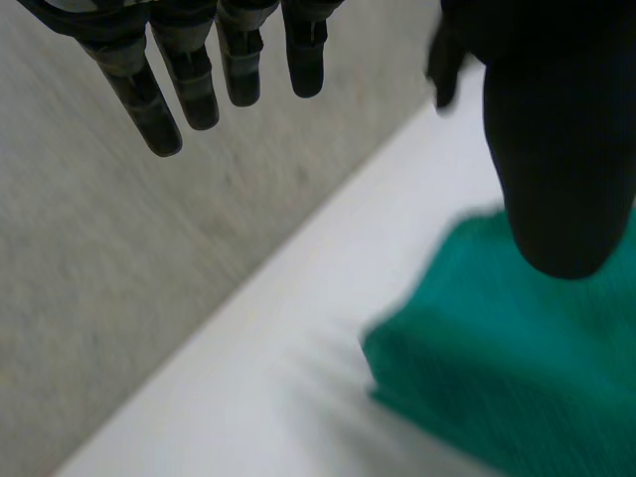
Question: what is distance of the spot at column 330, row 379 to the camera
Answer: 32.8 cm

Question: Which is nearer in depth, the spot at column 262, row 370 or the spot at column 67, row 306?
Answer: the spot at column 262, row 370

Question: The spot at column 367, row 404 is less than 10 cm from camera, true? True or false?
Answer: false

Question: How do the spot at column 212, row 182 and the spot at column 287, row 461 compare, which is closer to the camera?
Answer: the spot at column 287, row 461

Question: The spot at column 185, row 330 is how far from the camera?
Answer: 62.1 cm

